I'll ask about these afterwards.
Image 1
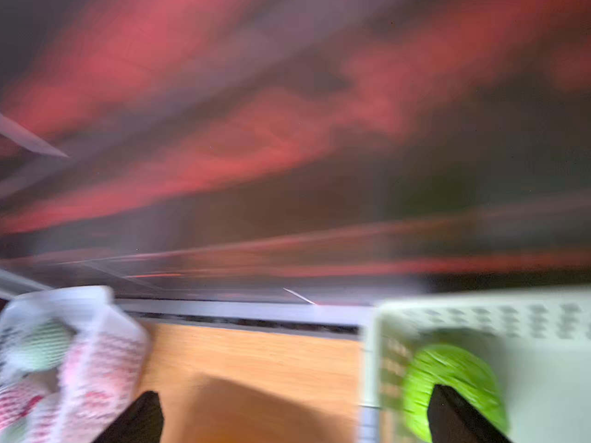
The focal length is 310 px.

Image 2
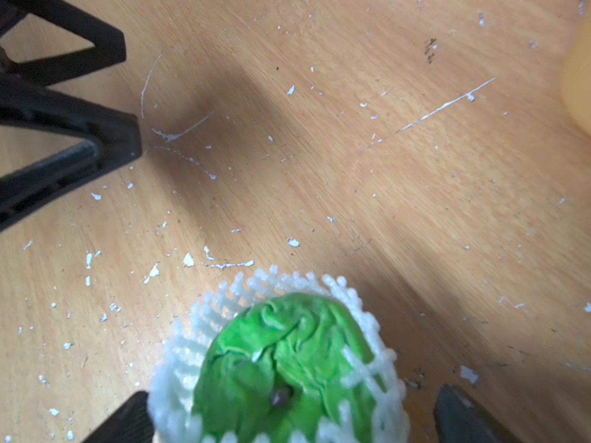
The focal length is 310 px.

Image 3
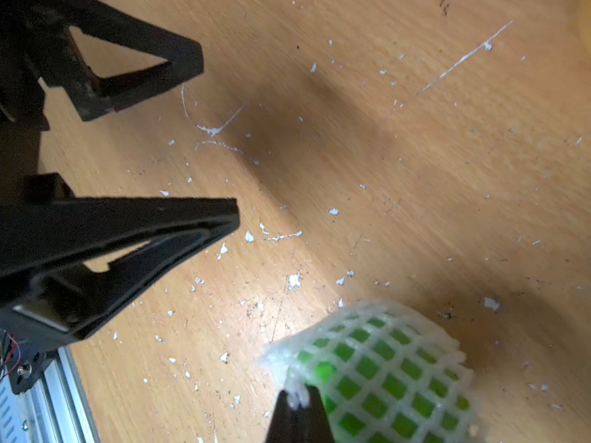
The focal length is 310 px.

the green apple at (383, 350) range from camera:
110 millimeters
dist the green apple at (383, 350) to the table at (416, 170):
119 millimeters
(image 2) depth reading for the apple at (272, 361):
92 millimeters
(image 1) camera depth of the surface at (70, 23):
101 millimeters
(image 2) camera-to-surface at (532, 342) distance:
135 millimeters
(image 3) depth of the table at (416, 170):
194 millimeters
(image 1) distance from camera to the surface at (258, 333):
373 millimeters
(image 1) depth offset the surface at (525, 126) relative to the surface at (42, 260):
-306 millimeters
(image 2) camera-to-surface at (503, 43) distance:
190 millimeters
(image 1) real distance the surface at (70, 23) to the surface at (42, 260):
432 millimeters
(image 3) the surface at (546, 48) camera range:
176 millimeters
